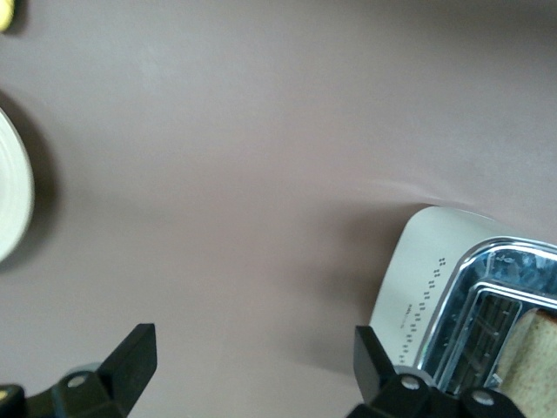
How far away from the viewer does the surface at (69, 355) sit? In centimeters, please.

The surface at (69, 355) sits about 54.2 cm away.

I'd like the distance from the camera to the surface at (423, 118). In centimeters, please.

45.3 cm.

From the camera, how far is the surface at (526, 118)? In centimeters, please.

45.0 cm, roughly.

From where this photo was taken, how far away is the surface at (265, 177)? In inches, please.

About 18.7 in from the camera.

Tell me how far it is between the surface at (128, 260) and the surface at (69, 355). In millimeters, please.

They're about 200 mm apart.

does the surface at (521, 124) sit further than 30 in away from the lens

no

